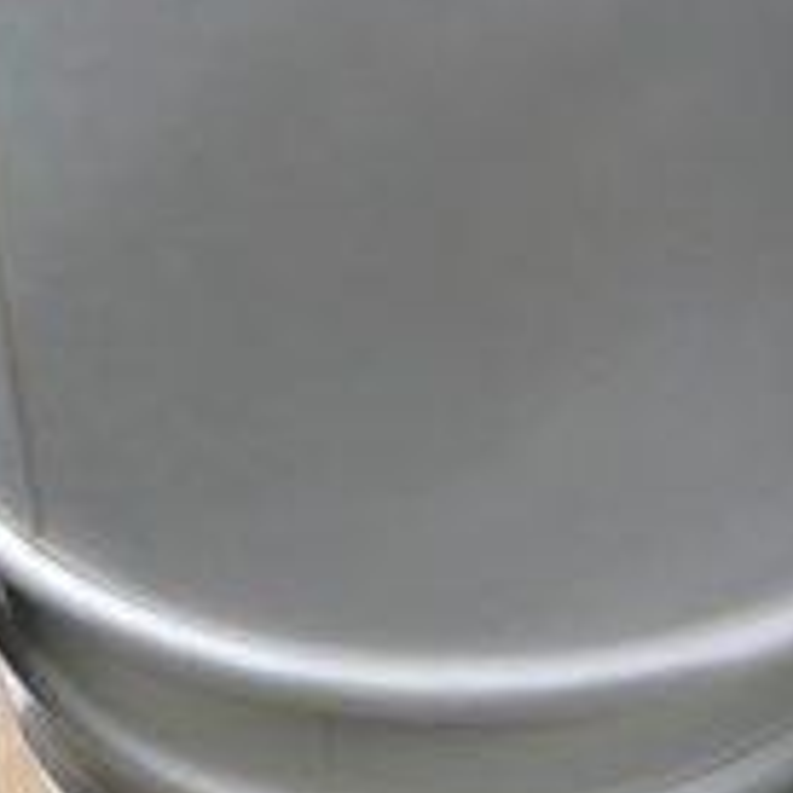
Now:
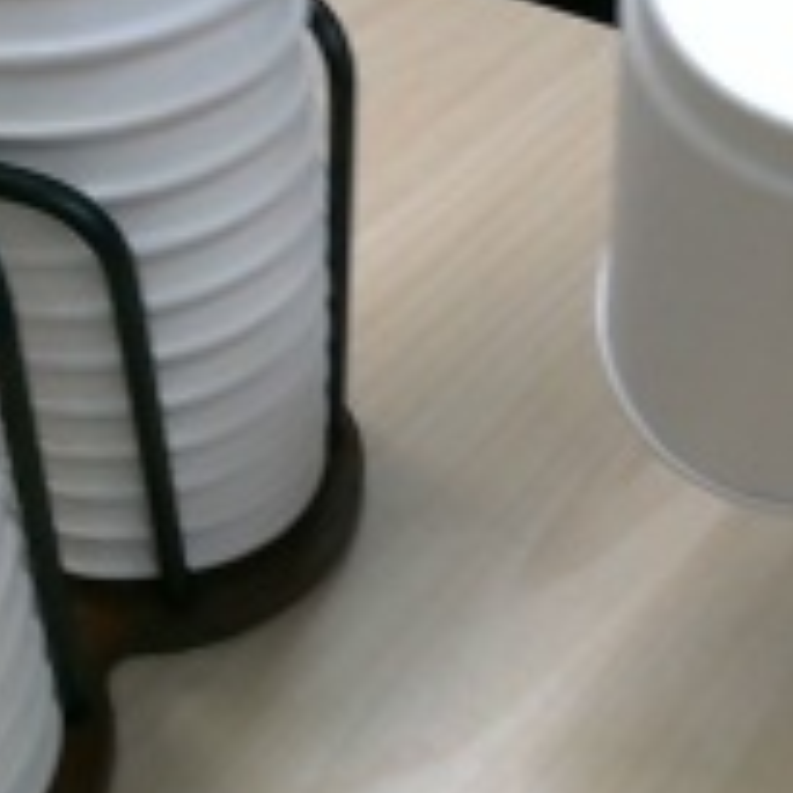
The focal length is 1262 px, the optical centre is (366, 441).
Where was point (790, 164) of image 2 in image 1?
out of view
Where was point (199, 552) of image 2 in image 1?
out of view
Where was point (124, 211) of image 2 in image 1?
out of view
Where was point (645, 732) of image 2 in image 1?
out of view
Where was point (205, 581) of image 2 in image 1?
out of view
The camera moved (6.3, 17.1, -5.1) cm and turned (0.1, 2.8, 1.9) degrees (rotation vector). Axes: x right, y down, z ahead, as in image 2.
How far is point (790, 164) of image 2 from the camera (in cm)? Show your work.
Same point in image 1: out of view, so can't triangulate
Estimated depth ≈ 14.5 cm
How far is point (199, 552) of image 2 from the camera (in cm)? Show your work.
Same point in image 1: out of view, so can't triangulate
Estimated depth ≈ 29.4 cm
